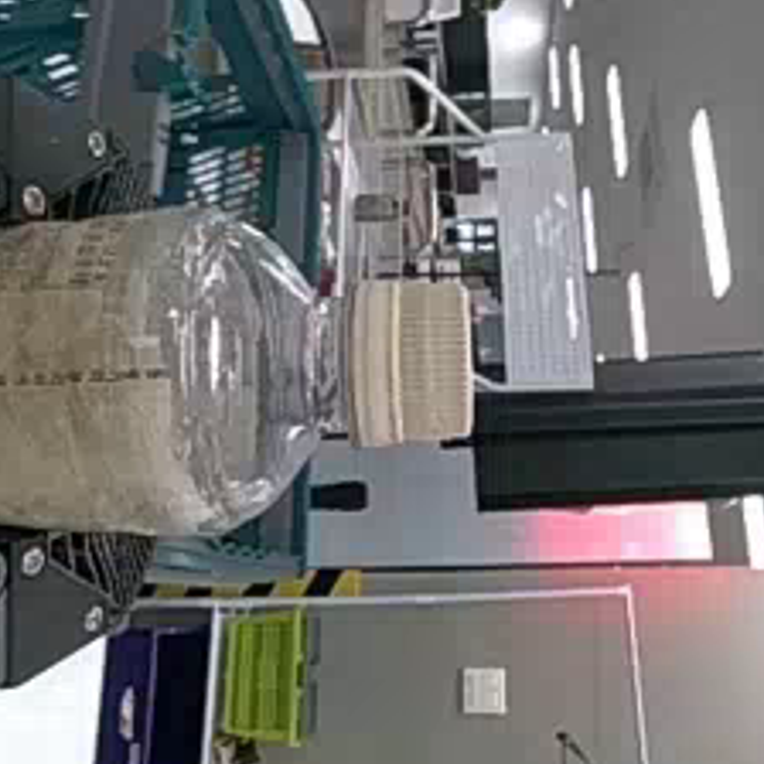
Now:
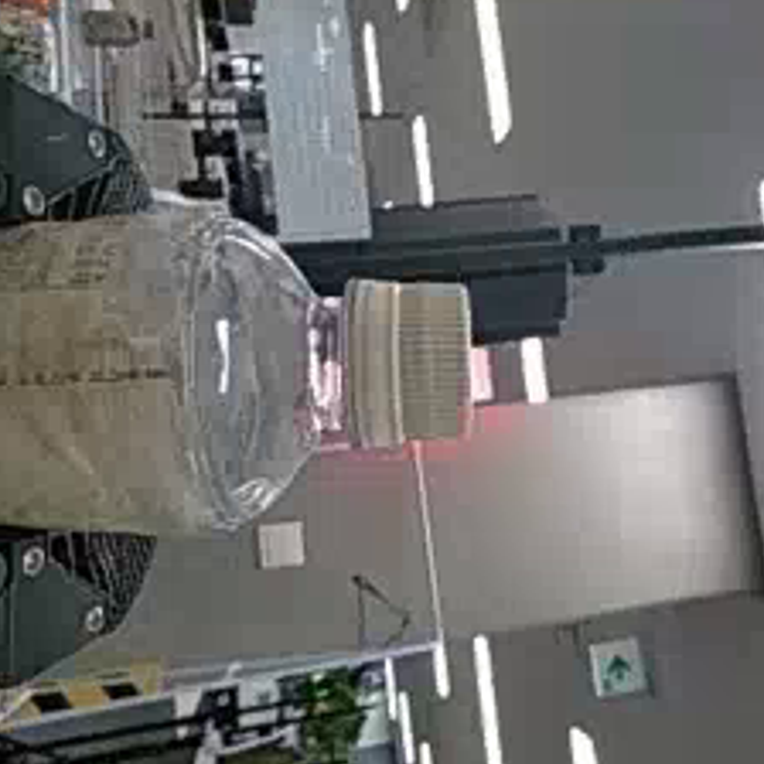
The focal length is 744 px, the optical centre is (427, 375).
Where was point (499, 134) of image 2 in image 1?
[719, 289]
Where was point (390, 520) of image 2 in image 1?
[597, 679]
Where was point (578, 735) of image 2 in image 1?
out of view
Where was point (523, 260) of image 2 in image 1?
[744, 416]
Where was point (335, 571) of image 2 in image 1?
[538, 727]
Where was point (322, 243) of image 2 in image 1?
[540, 392]
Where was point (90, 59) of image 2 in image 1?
[356, 232]
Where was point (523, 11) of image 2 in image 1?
[745, 173]
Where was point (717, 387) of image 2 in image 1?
out of view
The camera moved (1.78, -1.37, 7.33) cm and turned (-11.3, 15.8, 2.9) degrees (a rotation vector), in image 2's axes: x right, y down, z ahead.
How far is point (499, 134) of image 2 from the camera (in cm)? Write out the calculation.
Same point in image 1: (719, 289)
Lens distortion: small
Without the rotation = (719, 289) rotated by (11.3, -15.8, -2.9) degrees = (499, 135)
Parallax in y = 135 - 134 = 1 px, too small to triangulate
Estimated depth ≈ 460.9 cm
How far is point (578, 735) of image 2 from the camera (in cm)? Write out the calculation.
Same point in image 1: out of view, so can't triangulate
Estimated depth ≈ 410.3 cm
